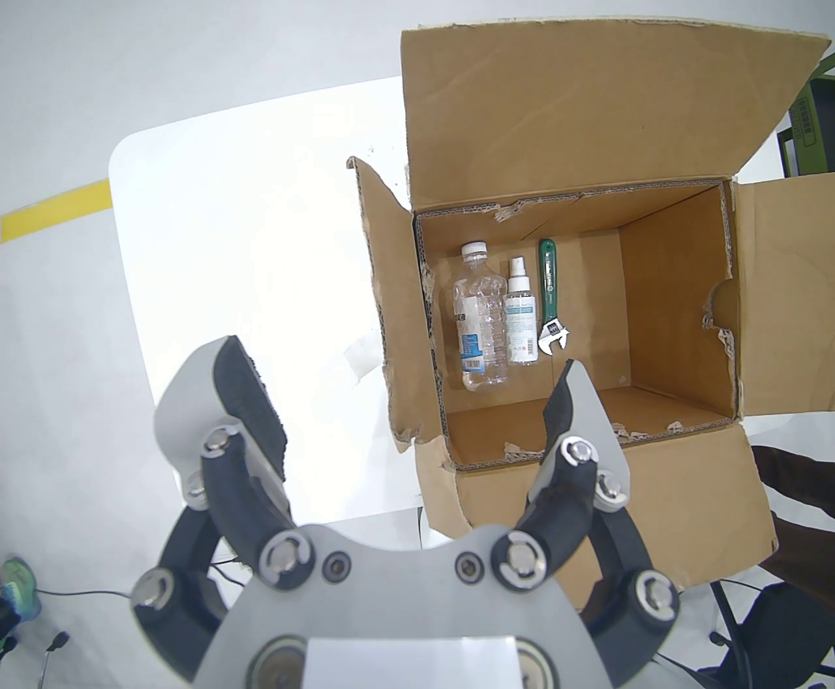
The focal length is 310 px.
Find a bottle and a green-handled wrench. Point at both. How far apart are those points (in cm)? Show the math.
Bottle: pixel (479, 290), depth ≈ 38.3 cm
Green-handled wrench: pixel (552, 329), depth ≈ 43.2 cm
Difference across the image ≈ 12.1 cm
Depth difference = 43.2 - 38.3 = 4.9 cm
Straight-line distance = sqrt(difference across the image^2 + depth difference^2) = sqrt(12.1^2 + 4.9^2) = 13.1 cm
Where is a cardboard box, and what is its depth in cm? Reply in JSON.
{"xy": [607, 137], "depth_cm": 21.9}
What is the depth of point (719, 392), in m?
0.32
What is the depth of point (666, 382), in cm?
39.1
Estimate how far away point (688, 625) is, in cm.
115.3
